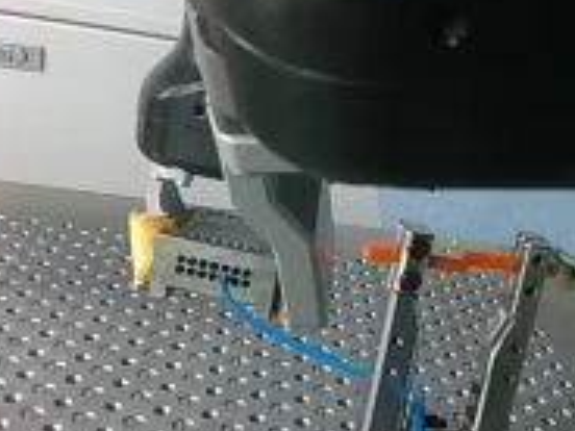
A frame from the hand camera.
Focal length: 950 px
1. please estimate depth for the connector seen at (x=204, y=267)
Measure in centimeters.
34.9
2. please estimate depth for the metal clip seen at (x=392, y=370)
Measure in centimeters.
18.9
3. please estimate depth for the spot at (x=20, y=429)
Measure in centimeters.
39.2
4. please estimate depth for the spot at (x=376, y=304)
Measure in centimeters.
54.8
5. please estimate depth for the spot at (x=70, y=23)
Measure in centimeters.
108.3
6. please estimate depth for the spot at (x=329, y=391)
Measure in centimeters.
44.6
